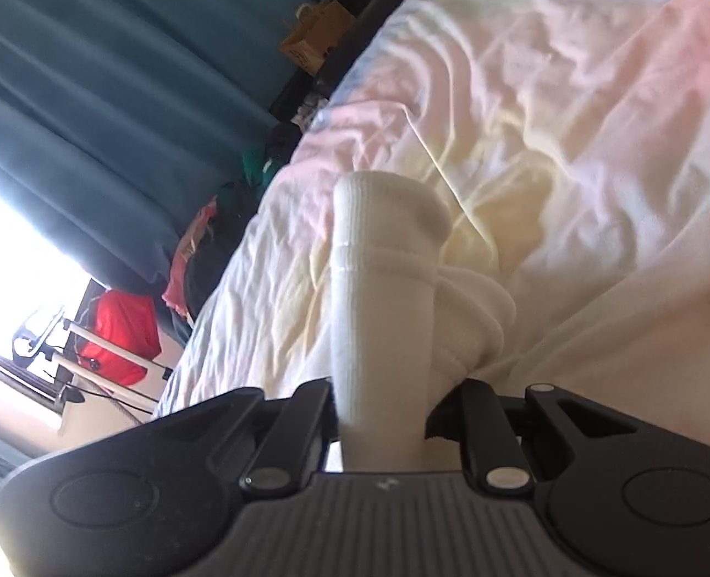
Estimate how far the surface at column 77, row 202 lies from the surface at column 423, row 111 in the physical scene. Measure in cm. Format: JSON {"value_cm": 147.4}
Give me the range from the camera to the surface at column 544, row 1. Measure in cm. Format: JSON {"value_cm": 29.8}
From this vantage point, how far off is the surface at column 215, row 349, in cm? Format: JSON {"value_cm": 53.7}
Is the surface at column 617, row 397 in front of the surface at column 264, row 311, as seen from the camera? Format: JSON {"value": true}
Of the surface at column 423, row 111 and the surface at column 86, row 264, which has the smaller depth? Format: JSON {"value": "surface at column 423, row 111"}
